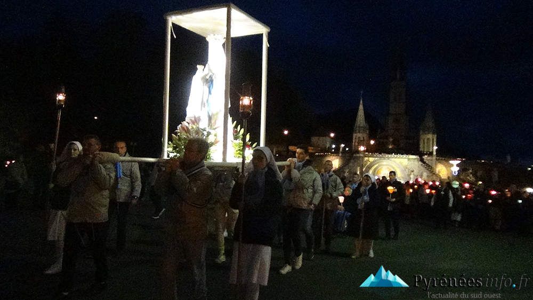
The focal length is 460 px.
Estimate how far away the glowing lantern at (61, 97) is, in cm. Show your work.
Endpoints: (61, 86), (62, 107)
Real size ≈ 36.8 cm
Size in the image = √((62 − 61)² + (107 − 86)²) = 21 px
Depth = focal length × real size ÷ size in the image = 460 × 36.8 ÷ 21 = 806.1 cm
